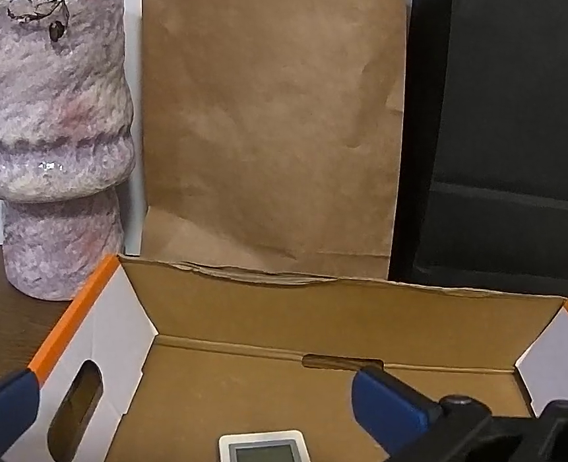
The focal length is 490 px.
Assess if the point at (323, 428) is at a larger distance from the camera than the point at (239, 248). -> nope
Let me know the depth of the point at (371, 71). Answer in a sentence. -> The distance from the camera to the point at (371, 71) is 34.7 centimetres.
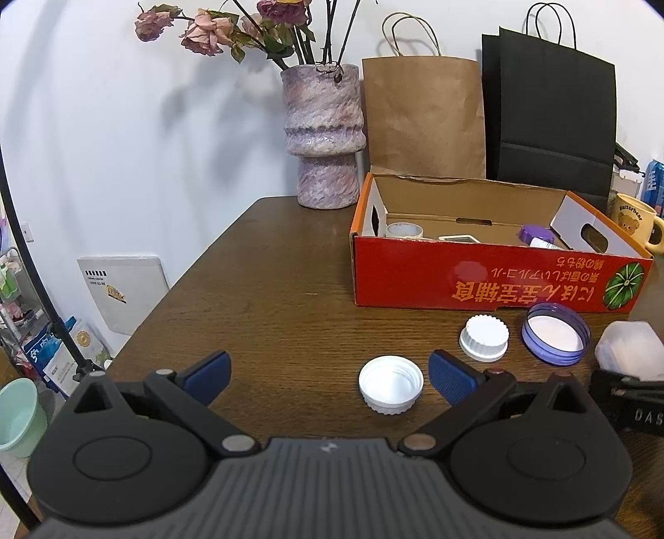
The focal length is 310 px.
Assess if the point at (125, 127) is at a larger distance from the camera than the point at (123, 341). -> nope
Let me know the depth of the point at (428, 84). Answer in a sentence. -> The distance from the camera to the point at (428, 84) is 41.7 centimetres.
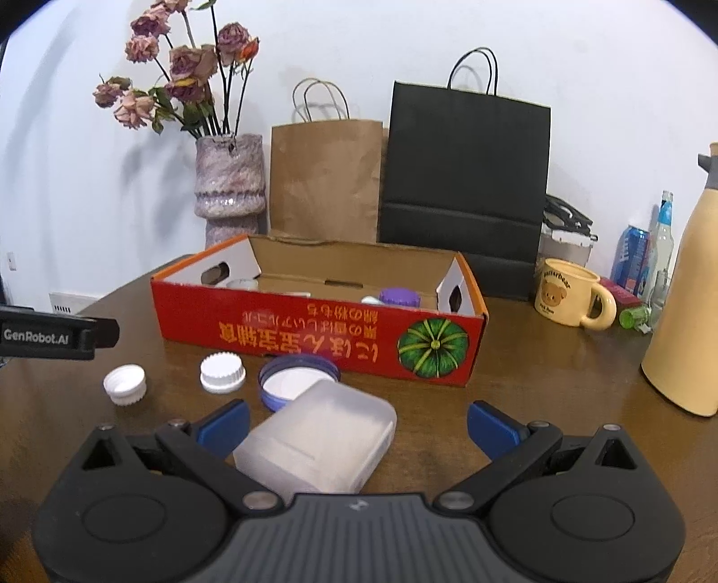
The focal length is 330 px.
Assess if the point at (507, 397) is at a larger distance from the camera than the point at (175, 128). -> nope
Let me know the depth of the point at (183, 239). Answer in a sentence. -> The distance from the camera to the point at (183, 239) is 67.6 centimetres.
